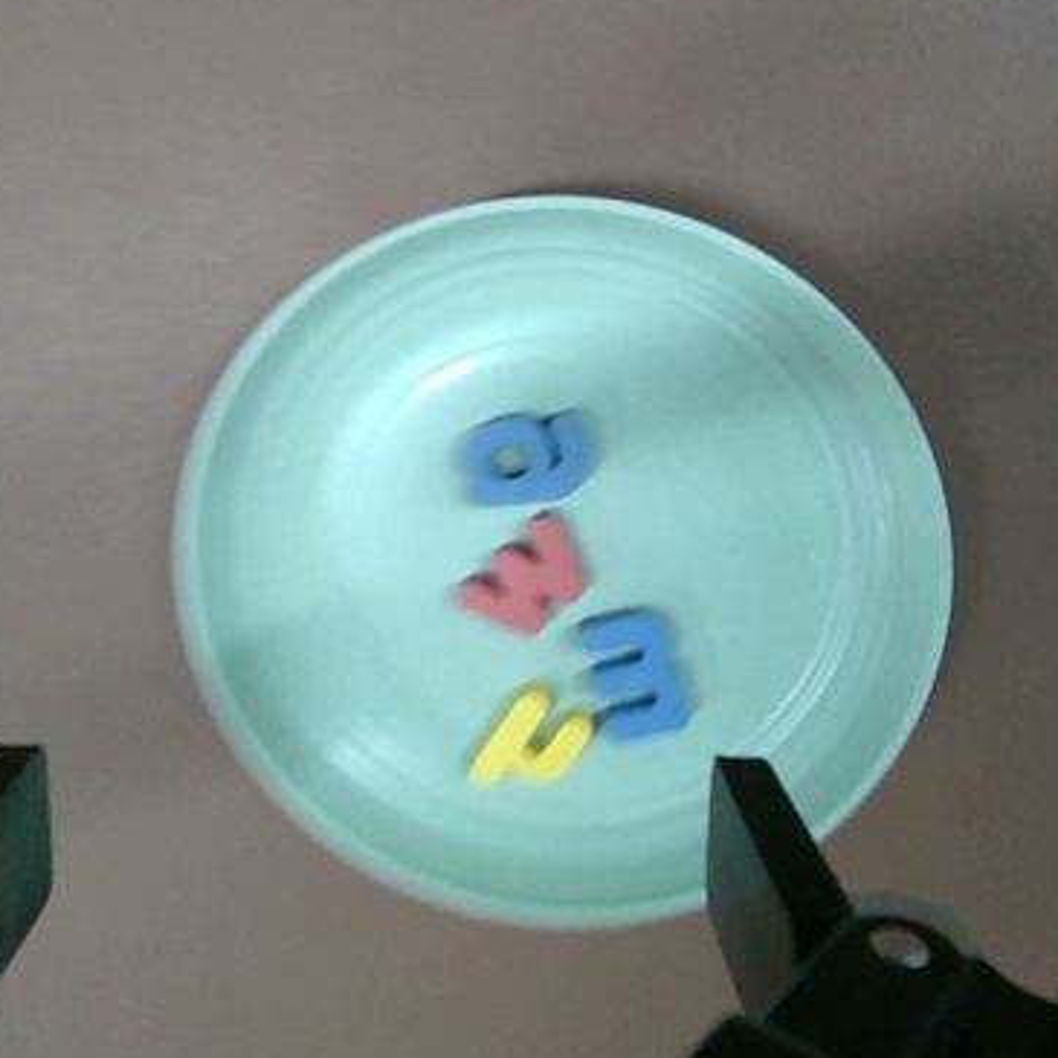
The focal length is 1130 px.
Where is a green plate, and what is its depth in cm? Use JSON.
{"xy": [763, 502], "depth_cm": 30.3}
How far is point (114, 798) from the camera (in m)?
0.353
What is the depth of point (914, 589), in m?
0.285
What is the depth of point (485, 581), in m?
0.315
